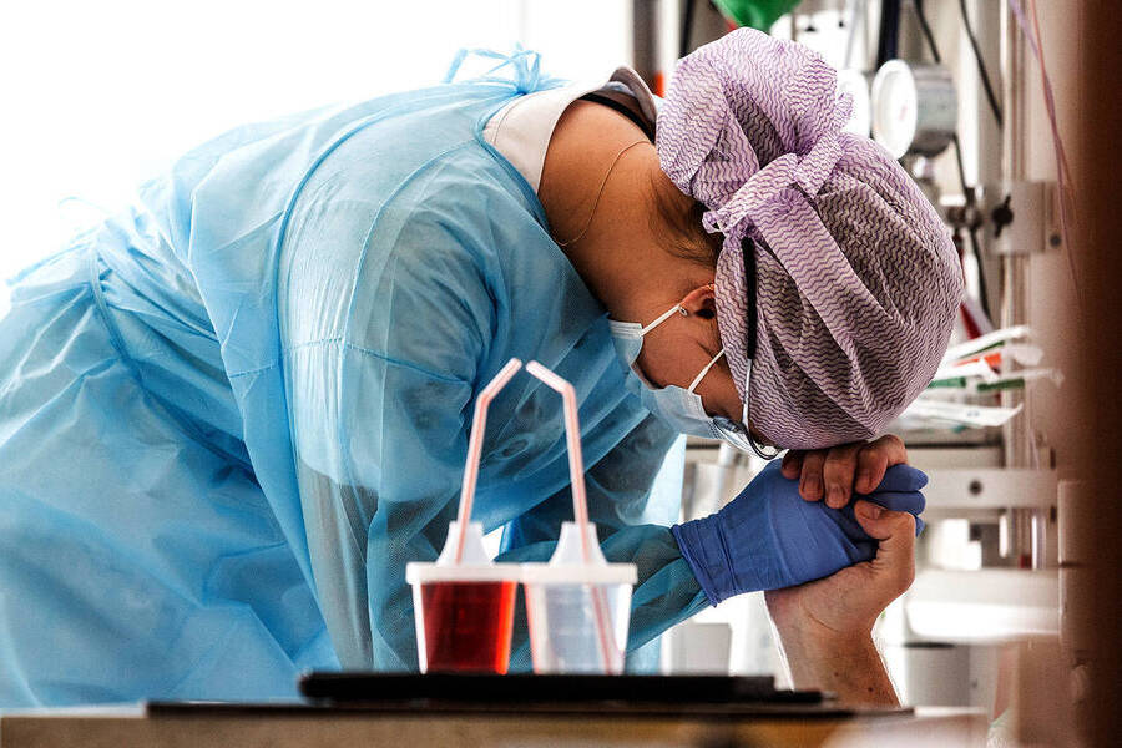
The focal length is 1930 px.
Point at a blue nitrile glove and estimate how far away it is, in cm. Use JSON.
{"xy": [788, 532], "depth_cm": 155.4}
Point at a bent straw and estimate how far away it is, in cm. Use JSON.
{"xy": [579, 496], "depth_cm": 107.5}
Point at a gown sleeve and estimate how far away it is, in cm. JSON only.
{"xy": [383, 428], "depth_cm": 133.6}
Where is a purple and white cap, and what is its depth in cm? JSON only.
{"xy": [809, 242], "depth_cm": 140.5}
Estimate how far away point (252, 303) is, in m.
1.42
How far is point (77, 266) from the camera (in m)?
1.59
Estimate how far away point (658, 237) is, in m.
1.49
